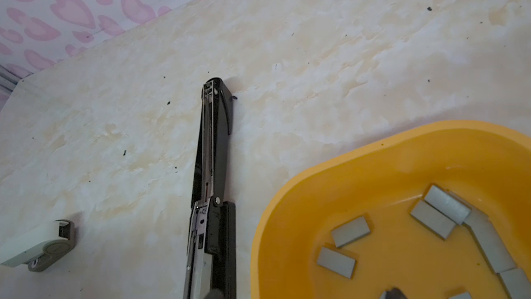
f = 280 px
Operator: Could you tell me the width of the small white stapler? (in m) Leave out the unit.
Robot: 0.045
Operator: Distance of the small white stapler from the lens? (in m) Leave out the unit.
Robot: 0.296
